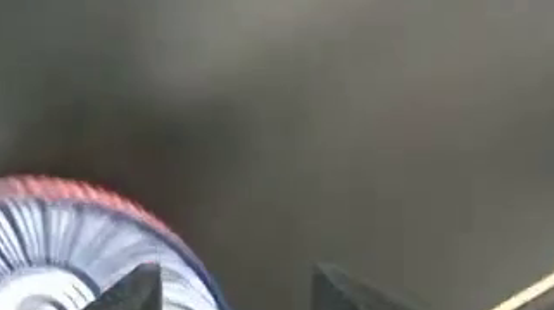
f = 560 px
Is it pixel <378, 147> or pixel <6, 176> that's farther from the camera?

pixel <378, 147>

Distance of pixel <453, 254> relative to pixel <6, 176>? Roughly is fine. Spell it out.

seven inches

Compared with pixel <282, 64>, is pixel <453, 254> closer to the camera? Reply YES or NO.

NO

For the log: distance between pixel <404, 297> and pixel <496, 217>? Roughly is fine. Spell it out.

two inches

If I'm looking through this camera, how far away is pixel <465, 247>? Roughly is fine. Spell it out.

ten inches

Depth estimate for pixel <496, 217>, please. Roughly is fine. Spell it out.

ten inches

